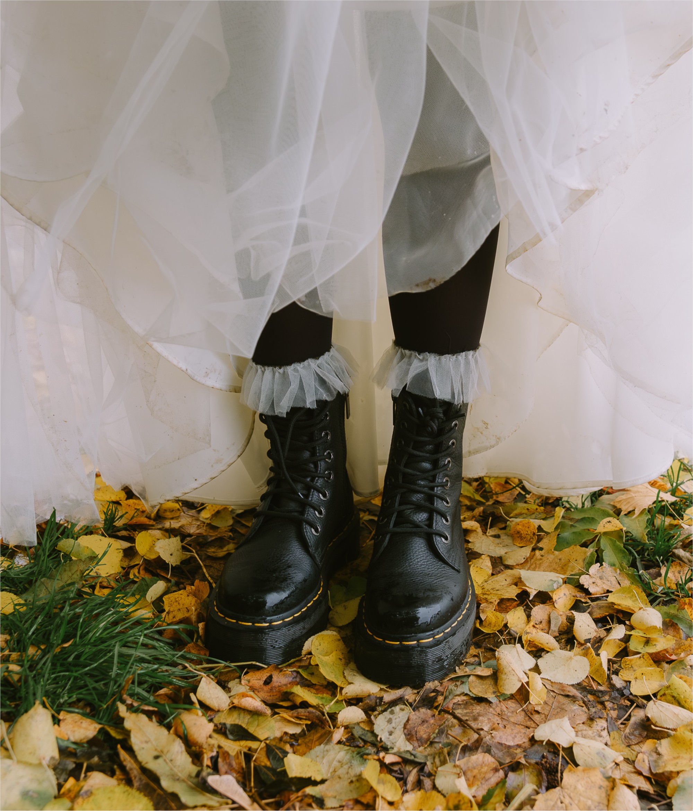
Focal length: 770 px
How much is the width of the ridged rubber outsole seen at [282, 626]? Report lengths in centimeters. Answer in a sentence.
To fit around the ridged rubber outsole seen at [282, 626], the fingers should spread 10 centimeters.
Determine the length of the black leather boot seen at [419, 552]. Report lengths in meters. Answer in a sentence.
The longest measurement of the black leather boot seen at [419, 552] is around 0.27 meters.
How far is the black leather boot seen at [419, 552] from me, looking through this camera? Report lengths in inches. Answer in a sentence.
The depth of the black leather boot seen at [419, 552] is 29 inches.
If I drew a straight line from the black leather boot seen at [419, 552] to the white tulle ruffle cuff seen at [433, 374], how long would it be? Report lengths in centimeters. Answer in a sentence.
The segment joining the black leather boot seen at [419, 552] and the white tulle ruffle cuff seen at [433, 374] has a length of 17 centimeters.
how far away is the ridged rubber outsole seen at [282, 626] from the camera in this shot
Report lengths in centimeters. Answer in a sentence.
The ridged rubber outsole seen at [282, 626] lies at roughly 71 centimeters from the camera.
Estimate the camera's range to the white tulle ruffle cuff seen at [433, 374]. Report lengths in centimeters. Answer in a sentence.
The camera is separated from the white tulle ruffle cuff seen at [433, 374] by 74 centimeters.
